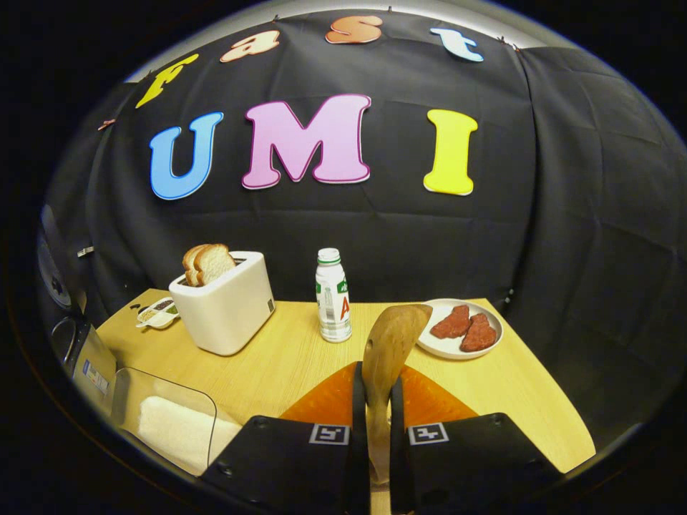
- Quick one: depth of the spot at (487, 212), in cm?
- 62.1 cm
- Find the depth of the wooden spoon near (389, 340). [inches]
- 4.2 in
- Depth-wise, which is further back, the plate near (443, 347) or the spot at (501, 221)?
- the spot at (501, 221)
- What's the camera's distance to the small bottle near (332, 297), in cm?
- 40.6 cm
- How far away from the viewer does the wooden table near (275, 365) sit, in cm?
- 37.7 cm
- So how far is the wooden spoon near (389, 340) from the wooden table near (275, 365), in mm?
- 363 mm
